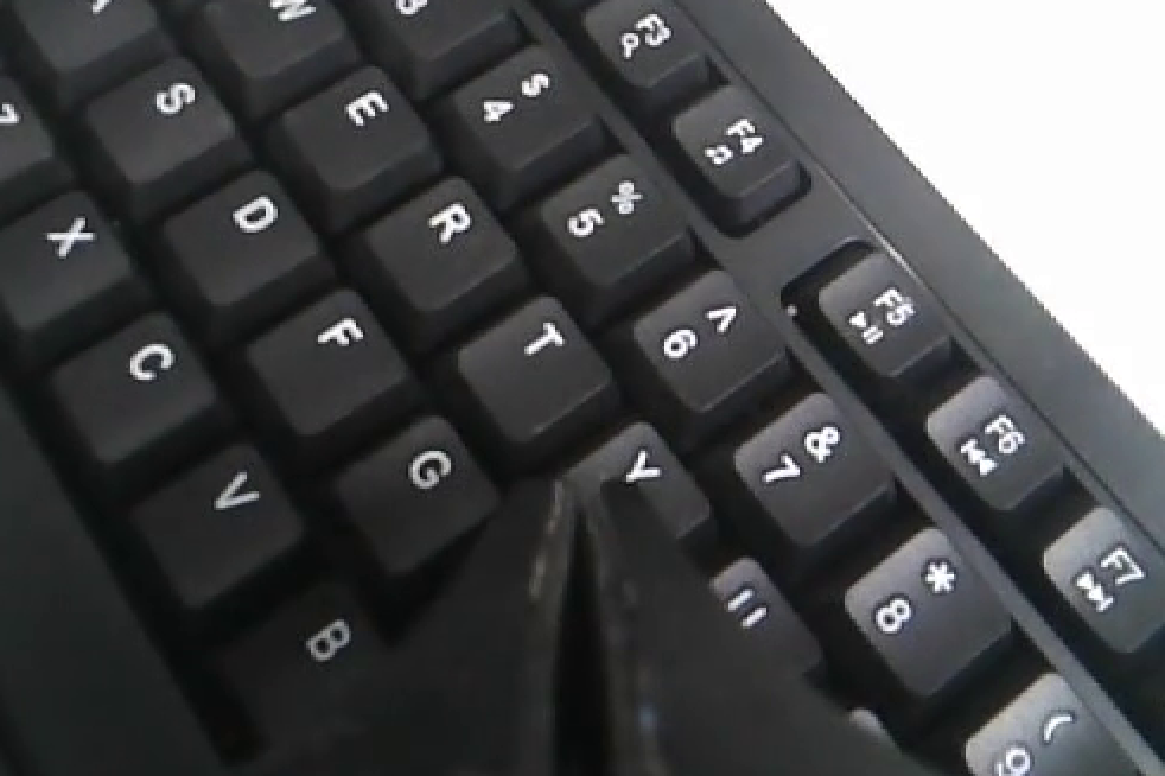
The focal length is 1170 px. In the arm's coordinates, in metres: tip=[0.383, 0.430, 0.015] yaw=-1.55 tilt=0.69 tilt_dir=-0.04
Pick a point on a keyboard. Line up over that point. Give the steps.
Keyboard: at (312, 162)
Where the gripper would land: (571, 630)
Offset right in the image ≈ -0.032 m
Offset up in the image ≈ 0.055 m
Image right, in the arm's axes = (cos(yaw), sin(yaw)) = (cos(-1.55), sin(-1.55)) = (0.021, -1.000)
Image up, in the arm's axes = (-sin(yaw), cos(yaw)) = (1.000, 0.021)
Move = offset right × image right + offset up × image up = -0.032 × (0.021, -1.000) + 0.055 × (1.000, 0.021) = (0.054, 0.033) m
Goal = tip + move = (0.383, 0.430) + (0.054, 0.033) = (0.437, 0.463) m
Length of the move = √(0.054² + 0.033²) = 0.063 m
Lined up before the move (within 0.02 m)? 0.063 ≥ 0.02, so no
